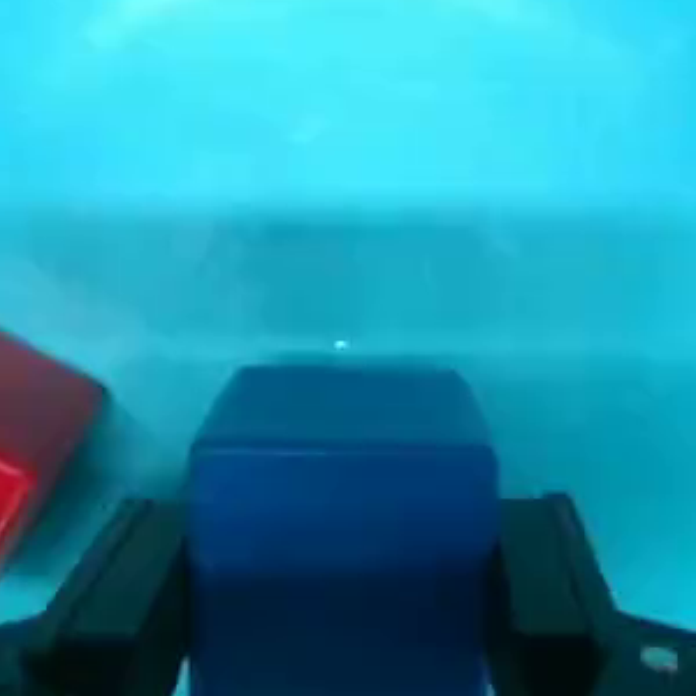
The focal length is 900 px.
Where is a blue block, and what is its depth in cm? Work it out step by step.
Pixel: (339, 481)
Edge pixels: (190, 546), (489, 549)
Apparent size = √((489 - 190)² + (549 - 546)²) = 299 px
Physical size ≈ 4.3 cm
Depth = focal length · physical size / apparent size = 900 · 4.3 / 299 = 12.9 cm
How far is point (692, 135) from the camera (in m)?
0.214
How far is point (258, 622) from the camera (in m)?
0.128
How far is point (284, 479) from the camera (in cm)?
12.7
